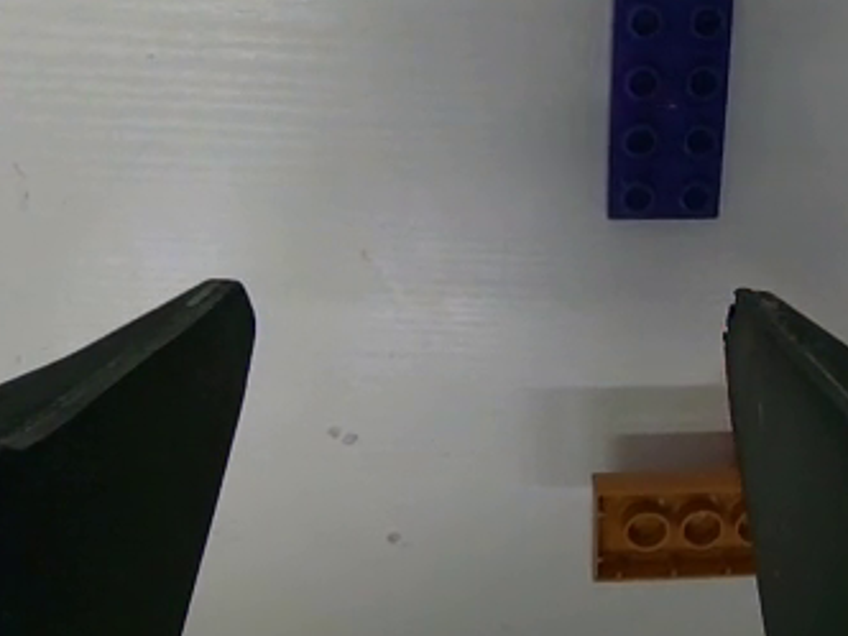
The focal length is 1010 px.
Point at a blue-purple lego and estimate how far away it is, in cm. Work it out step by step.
Position in the image: (673, 34)
Edges: (610, 101), (725, 105)
Size in the image = √((725 - 610)² + (105 - 101)²) = 115 px
True size ≈ 3.1 cm
Depth = focal length · true size / size in the image = 1010 · 3.1 / 115 = 27.2 cm
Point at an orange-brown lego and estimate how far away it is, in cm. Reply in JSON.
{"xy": [665, 524], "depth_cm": 28.7}
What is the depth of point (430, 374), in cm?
30.3
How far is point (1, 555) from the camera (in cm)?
8.0
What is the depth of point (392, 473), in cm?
31.4
